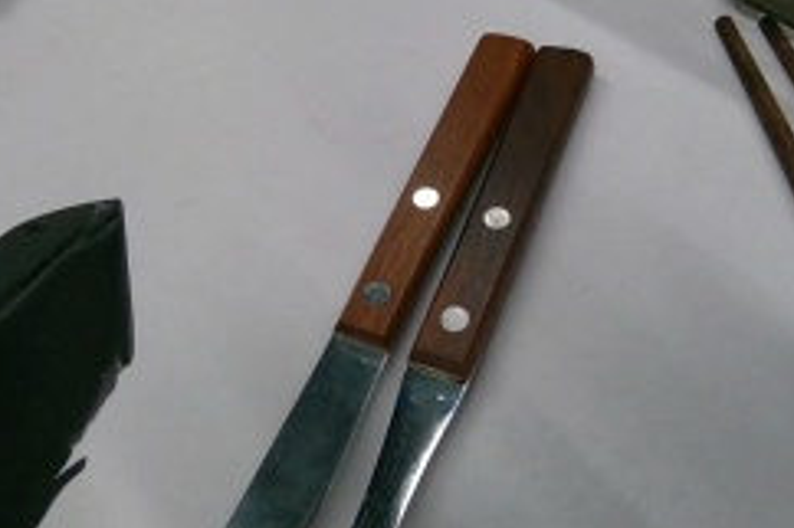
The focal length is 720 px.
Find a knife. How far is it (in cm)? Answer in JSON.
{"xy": [287, 490], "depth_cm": 12.9}
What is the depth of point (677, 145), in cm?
18.0
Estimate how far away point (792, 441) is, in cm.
13.2
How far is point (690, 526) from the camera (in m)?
0.124
